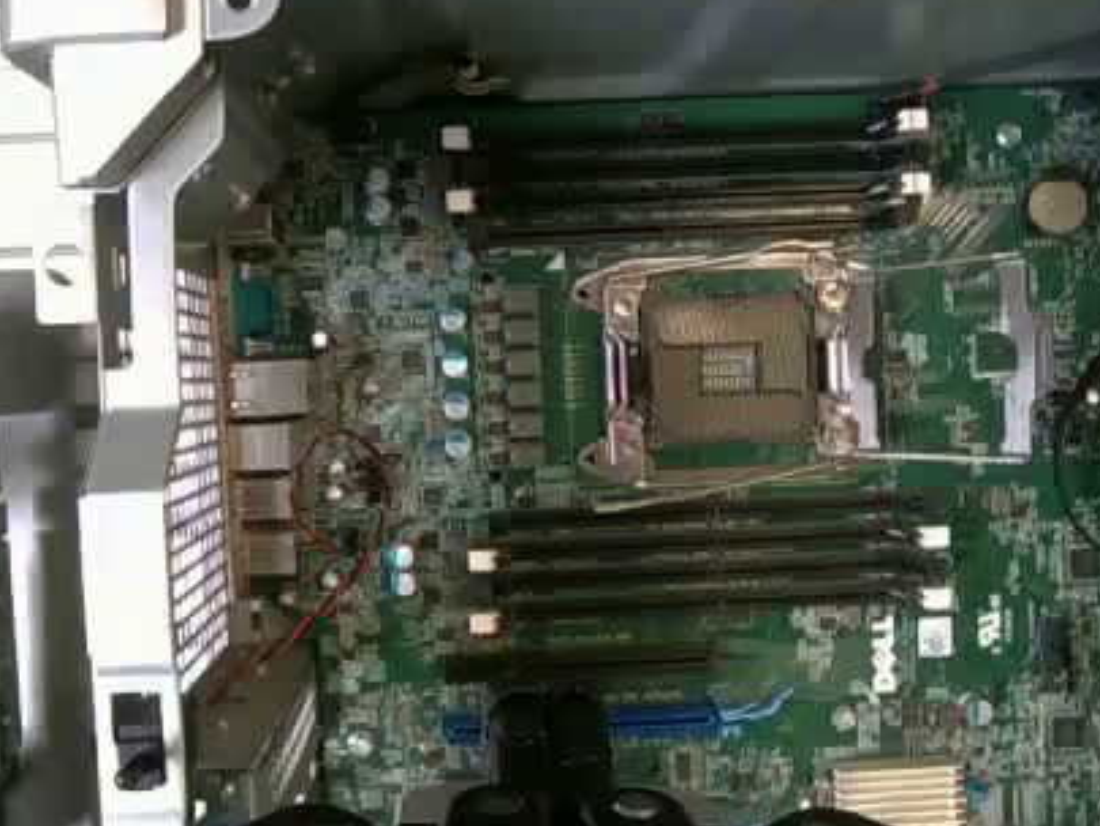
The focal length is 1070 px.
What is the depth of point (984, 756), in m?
0.363
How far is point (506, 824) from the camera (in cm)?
10.4
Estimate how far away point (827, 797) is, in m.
0.363
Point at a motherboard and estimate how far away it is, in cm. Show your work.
Location: (674, 398)
Edges: (680, 102), (697, 794)
Size in pixels = √((697 - 680)² + (794 - 102)²) = 692 px
Real size ≈ 23.4 cm
Depth = focal length · real size / size in pixels = 1070 · 23.4 / 692 = 36.2 cm
